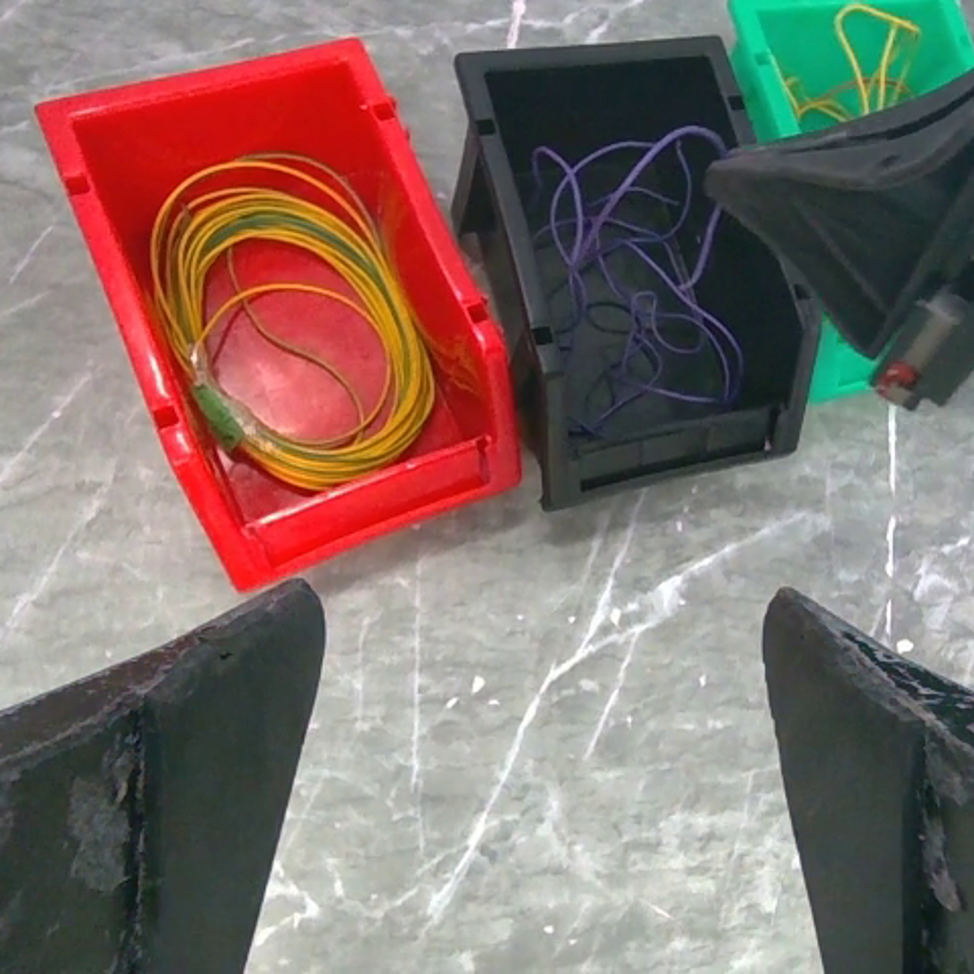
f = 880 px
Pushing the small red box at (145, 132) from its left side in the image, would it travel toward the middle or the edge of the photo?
The middle.

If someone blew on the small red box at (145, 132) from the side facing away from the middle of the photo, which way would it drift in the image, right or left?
Right.

